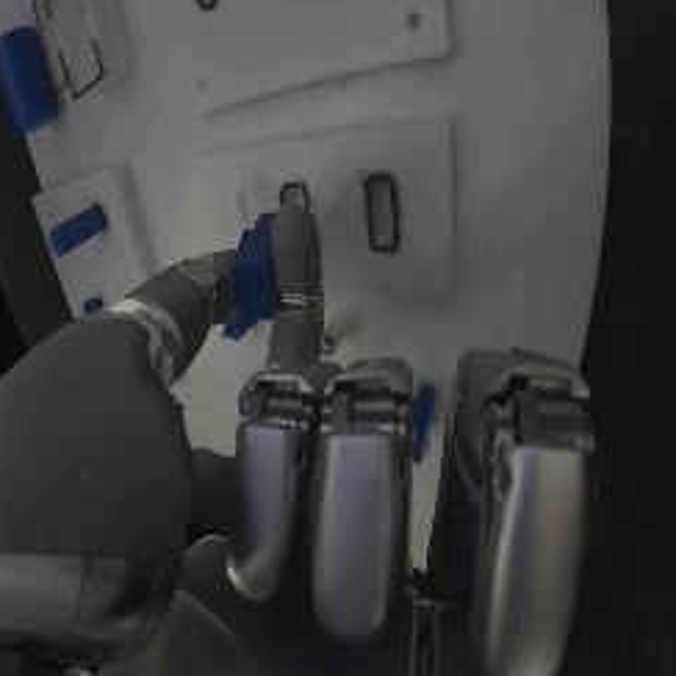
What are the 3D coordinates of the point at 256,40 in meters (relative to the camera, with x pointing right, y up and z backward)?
(-0.025, 0.089, -0.122)

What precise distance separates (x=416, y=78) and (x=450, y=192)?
3.2cm

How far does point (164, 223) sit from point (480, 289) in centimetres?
16.8

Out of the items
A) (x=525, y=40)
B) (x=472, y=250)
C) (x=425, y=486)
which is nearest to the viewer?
(x=525, y=40)

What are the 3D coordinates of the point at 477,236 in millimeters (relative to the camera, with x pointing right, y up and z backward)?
(51, 28, -131)

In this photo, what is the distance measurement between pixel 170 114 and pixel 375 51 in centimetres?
11.0

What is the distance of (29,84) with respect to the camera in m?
0.17

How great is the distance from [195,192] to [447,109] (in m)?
0.12

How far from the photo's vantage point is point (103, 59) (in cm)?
14.0

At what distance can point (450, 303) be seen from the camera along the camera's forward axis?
0.15 m

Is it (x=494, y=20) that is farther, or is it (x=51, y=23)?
(x=51, y=23)

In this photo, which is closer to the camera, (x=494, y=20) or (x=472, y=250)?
(x=494, y=20)

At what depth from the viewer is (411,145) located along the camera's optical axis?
0.12 m

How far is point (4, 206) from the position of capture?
316 millimetres

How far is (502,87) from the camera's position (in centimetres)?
10.7

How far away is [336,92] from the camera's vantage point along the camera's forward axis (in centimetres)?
12.8

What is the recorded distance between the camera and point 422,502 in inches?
7.92

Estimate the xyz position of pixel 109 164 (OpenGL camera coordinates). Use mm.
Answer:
(-139, 90, -196)

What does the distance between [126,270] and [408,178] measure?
0.18m

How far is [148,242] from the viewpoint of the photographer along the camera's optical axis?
20.9 centimetres

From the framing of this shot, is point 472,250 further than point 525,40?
Yes

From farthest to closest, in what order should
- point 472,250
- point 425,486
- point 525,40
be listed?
point 425,486, point 472,250, point 525,40

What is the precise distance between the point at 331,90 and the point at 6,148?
36.4cm
